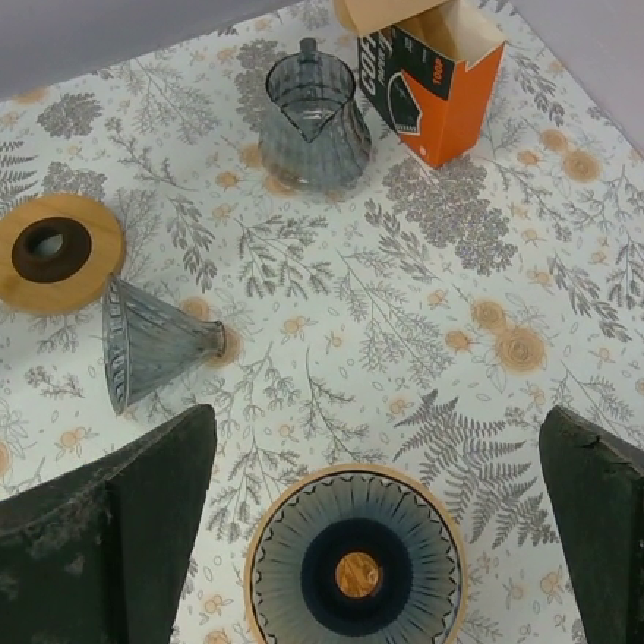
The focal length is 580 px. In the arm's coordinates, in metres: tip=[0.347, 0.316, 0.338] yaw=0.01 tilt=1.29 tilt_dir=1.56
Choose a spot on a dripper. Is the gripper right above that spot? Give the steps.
Dripper: at (356, 580)
Where the gripper would land: (353, 511)
Error right in the picture ≈ 0.003 m
Error up in the picture ≈ -0.033 m
Picture right, in the arm's axes = (cos(yaw), sin(yaw)) = (cos(0.01), sin(0.01)) = (1.000, 0.010)
Picture up, in the arm's axes = (-sin(yaw), cos(yaw)) = (-0.010, 1.000)
Move = error right × picture right + error up × picture up = 0.003 × (1.000, 0.010) + (-0.033) × (-0.010, 1.000) = (0.003, -0.033) m
Target = tip + move = (0.347, 0.316) + (0.003, -0.033) = (0.350, 0.283) m
Length of the move = √(0.003² + (-0.033)²) = 0.033 m
Lined up (within 0.02 m)? 0.033 ≥ 0.02, so no
